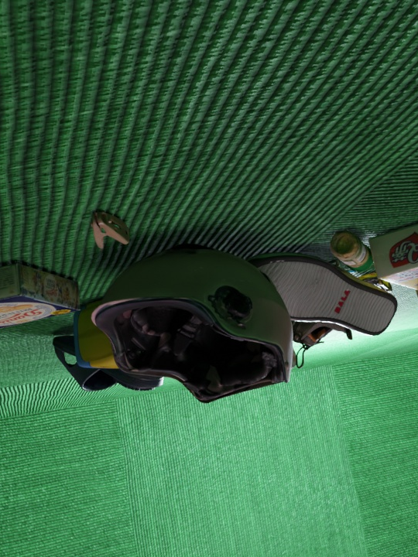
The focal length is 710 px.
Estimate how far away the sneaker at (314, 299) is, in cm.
106.0
